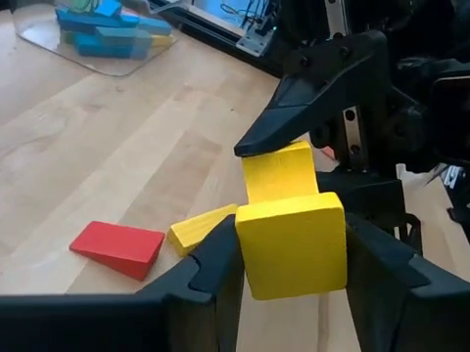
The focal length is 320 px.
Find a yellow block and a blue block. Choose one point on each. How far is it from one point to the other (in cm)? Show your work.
Yellow block: at (289, 229), depth ~ 8.6 cm
Blue block: at (89, 45), depth ~ 41.1 cm
Gap across the image ~ 29.4 cm
Depth gap = 41.1 - 8.6 = 32.5 cm
Distance = sqrt(gap across the image**2 + depth gap**2) = sqrt(29.4**2 + 32.5**2) = 43.8 cm
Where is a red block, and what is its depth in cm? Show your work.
Pixel: (121, 247)
Edge pixels: (107, 265), (125, 226)
Apparent size = sqrt((125 - 107)**2 + (265 - 226)**2) = 43 px
Physical size ~ 3.1 cm
Distance from the camera = focal length * physical size / apparent size = 320 * 3.1 / 43 = 23.1 cm
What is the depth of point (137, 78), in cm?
42.9
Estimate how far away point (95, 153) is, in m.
0.31
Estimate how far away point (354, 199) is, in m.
0.16
